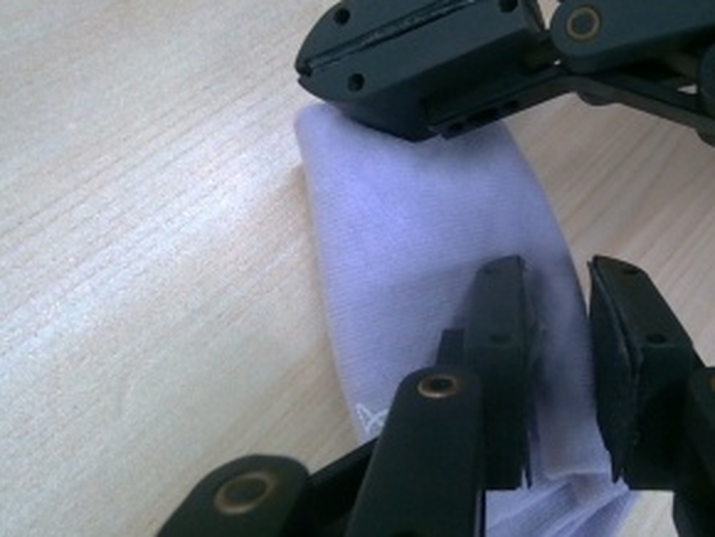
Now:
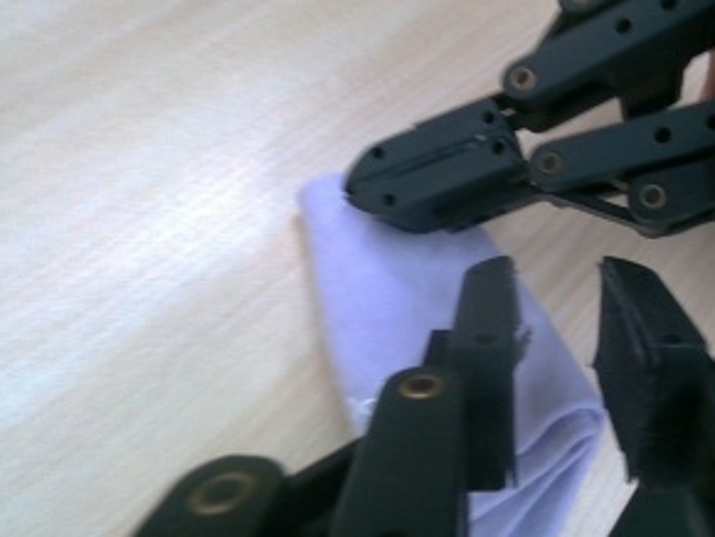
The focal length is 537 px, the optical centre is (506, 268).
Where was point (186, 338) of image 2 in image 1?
[153, 338]
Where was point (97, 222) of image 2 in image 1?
[29, 192]
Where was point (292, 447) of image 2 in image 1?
hidden
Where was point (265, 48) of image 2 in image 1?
out of view
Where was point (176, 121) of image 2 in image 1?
[130, 59]
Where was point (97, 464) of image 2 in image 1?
[41, 503]
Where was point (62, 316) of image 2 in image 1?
out of view
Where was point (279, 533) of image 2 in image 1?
on the gripper
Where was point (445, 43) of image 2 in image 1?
out of view
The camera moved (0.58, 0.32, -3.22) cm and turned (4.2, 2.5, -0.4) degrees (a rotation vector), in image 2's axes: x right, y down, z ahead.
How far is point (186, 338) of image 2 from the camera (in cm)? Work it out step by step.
Match in image 1: (153, 338)
Lens distortion: small
With the camera's turn undone = (153, 338) rotated by (-4.2, -2.5, 0.4) degrees = (113, 379)
Disparity in x = 113 - 186 = -73 px
Pixels from centre = 113 - 506 = -393 px
Depth = (focal length * move right - pixels from centre * move ahead) / disparity = (537 * 0.58 - (-393) * (-3.22)) / (-73) = (311.46 - 1265.46) / (-73) = -954 / (-73) = 13.1 cm
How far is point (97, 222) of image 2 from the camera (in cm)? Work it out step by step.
Match in image 1: (29, 192)
Lens distortion: small
With the camera's turn undone = (29, 192) rotated by (-4.2, -2.5, 0.4) degrees = (-10, 226)
Disparity in x = -10 - 97 = -107 px
Pixels from centre = -10 - 506 = -516 px
Depth = (focal length * move right - pixels from centre * move ahead) / disparity = (537 * 0.58 - (-516) * (-3.22)) / (-107) = (311.46 - 1661.52) / (-107) = -1350.06 / (-107) = 12.6 cm
